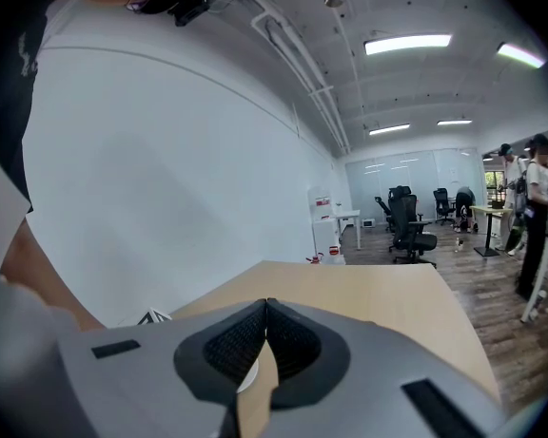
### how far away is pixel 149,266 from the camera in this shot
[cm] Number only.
43.3

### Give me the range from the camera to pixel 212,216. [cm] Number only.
71.3

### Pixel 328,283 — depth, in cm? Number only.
56.9

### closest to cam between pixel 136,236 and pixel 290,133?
pixel 136,236

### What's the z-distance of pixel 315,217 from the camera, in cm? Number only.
187.9

